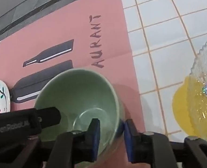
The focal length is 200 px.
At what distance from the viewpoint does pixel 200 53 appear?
0.605ft

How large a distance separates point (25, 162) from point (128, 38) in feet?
0.681

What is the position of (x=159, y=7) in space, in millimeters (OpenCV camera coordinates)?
(73, -100, 245)

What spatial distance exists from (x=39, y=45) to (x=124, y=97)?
18.6cm

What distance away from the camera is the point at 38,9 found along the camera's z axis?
1176 mm

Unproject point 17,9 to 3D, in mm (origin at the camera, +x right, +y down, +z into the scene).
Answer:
(-650, -546, 1336)

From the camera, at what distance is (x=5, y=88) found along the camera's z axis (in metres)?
0.301

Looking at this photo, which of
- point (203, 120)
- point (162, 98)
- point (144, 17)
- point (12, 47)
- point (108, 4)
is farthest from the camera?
point (12, 47)

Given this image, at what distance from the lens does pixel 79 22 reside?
0.995 feet

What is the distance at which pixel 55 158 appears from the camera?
72 mm

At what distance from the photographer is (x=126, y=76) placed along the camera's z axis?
0.740 ft

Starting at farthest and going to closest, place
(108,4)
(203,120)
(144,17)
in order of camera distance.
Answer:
1. (108,4)
2. (144,17)
3. (203,120)

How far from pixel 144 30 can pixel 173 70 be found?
0.068 meters

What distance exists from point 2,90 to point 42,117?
190mm

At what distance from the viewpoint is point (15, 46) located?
361mm

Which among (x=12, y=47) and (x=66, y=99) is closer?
(x=66, y=99)

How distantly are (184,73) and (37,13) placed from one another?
1.166 meters

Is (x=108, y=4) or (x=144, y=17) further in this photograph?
(x=108, y=4)

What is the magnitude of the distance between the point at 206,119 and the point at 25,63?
279 millimetres

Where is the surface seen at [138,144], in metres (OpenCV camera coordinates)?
(0.017, 0.030, 0.096)

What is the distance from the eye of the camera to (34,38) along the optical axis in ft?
1.114

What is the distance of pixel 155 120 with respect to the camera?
191mm

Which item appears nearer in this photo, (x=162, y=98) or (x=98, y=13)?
(x=162, y=98)
